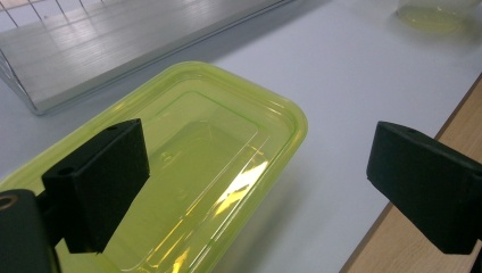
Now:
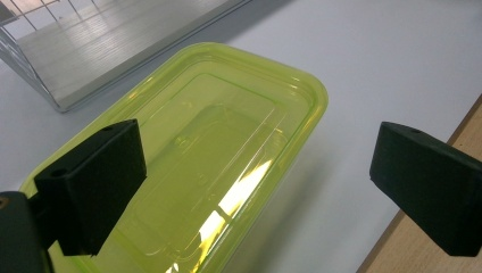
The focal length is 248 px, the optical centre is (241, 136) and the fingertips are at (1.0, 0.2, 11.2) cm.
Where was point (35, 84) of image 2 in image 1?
[12, 83]
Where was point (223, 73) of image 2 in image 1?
[210, 92]
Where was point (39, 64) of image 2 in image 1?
[17, 62]
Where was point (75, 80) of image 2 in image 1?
[57, 83]
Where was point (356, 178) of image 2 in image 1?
[330, 200]
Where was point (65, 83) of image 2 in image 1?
[45, 85]
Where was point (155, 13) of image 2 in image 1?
[146, 24]
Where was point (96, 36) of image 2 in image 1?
[82, 41]
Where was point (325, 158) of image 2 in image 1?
[300, 183]
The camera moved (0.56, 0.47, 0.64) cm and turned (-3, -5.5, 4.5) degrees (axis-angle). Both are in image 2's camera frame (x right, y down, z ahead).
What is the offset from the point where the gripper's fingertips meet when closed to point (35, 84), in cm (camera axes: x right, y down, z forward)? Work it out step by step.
Same point in image 1: (12, 83)
Lens distortion: small
With the camera's turn undone = (12, 83) rotated by (3, 5.5, -4.5) degrees = (47, 90)
Disparity in x = 47 - 35 = 12 px
Pixels from centre = 47 - 241 = -194 px
Depth = (focal length × move right - pixels from centre × move ahead) / disparity = (248 × 0.56 - (-194) × 0.64) / 12 = (138.88 - (-124.16)) / 12 = 263.04 / 12 = 21.9 cm
Right of the camera ≈ -18.4 cm
Down from the camera ≈ -4.7 cm
From the fingertips = (right, down, depth) - fingertips = (-18.4, -4.7, 21.9) - (1.0, 0.2, 11.2) = (-19.4, -4.9, 10.7) cm
Between the fingers? no
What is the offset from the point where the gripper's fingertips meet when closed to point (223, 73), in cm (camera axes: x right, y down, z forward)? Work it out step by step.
Same point in image 1: (210, 92)
Lens distortion: small
With the camera's turn undone = (210, 92) rotated by (3, 5.5, -4.5) degrees = (230, 81)
Disparity in y = 81 - 73 = 8 px, too small to triangulate
Estimated depth ≈ 23.2 cm
Right of the camera = (x - centre x) × depth / focal length = (223 - 241) × 23.2 / 248 = -1.7 cm
Down from the camera = (y - centre y) × depth / focal length = (73 - 136) × 23.2 / 248 = -5.9 cm
From the fingertips = (right, down, depth) - fingertips = (-1.7, -5.9, 23.2) - (1.0, 0.2, 11.2) = (-2.7, -6.1, 12.0) cm
Between the fingers? no
